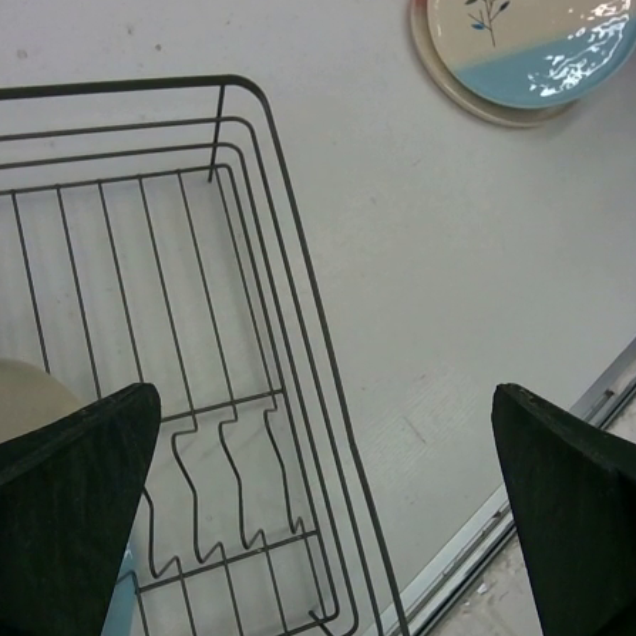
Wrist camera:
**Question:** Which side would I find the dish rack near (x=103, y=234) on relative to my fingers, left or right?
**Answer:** Left!

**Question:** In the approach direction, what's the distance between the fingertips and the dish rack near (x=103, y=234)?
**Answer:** Looks like 25.0 centimetres.

